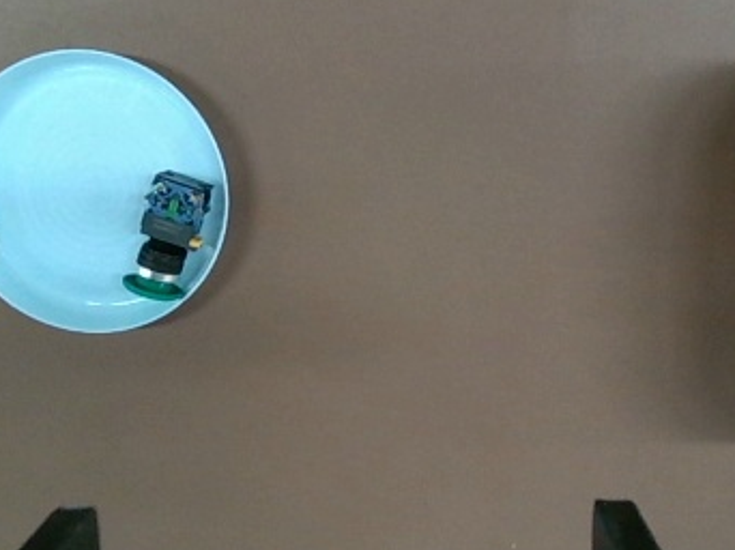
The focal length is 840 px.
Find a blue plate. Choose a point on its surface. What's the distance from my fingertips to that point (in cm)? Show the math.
Where the fingertips would meet: pixel (352, 519), depth ≈ 16.4 cm
Blue plate: pixel (46, 175), depth ≈ 54.9 cm
Ahead = object depth - fingertip depth = 54.9 - 16.4 = 38.5 cm
Right of the fingertips ≈ -22.7 cm
Down from the fingertips ≈ -8.2 cm
Total distance = √(ahead² + right² + down²) = √(38.5² + (-22.7)² + (-8.2)²) = 45.4 cm
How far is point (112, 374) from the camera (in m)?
0.575
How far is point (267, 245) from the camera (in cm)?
55.4
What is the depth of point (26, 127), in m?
0.543
